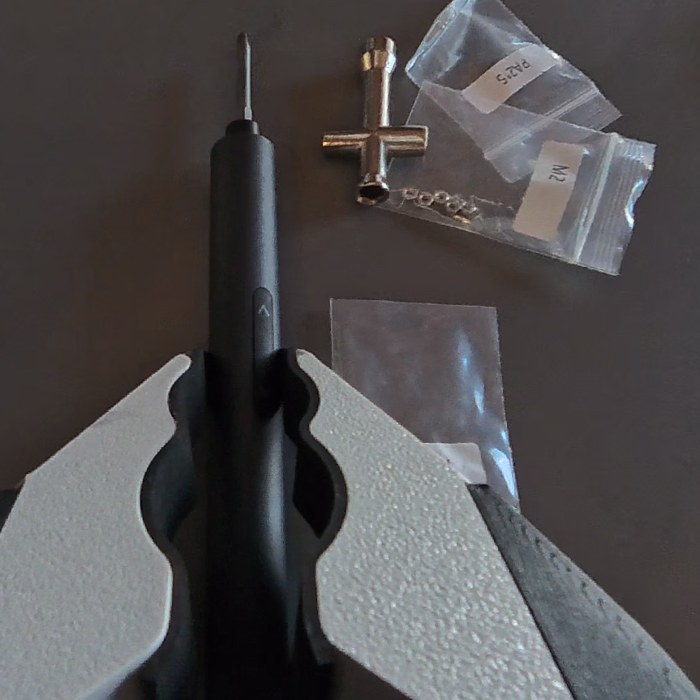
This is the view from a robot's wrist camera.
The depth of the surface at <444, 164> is 7 in.
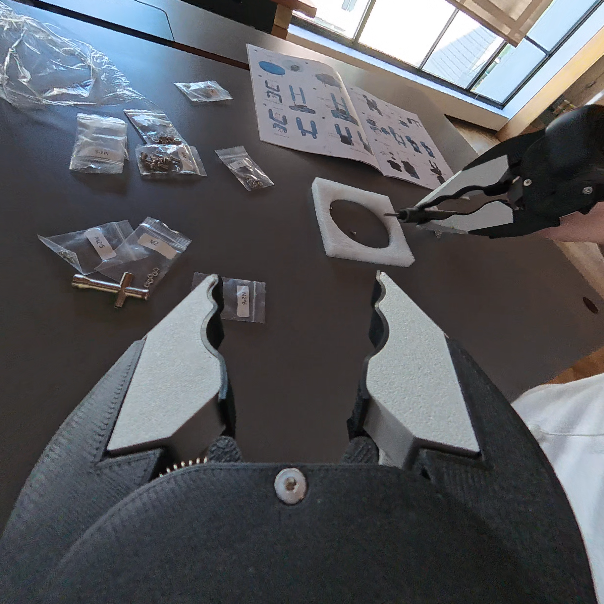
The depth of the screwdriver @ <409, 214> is 13 in.
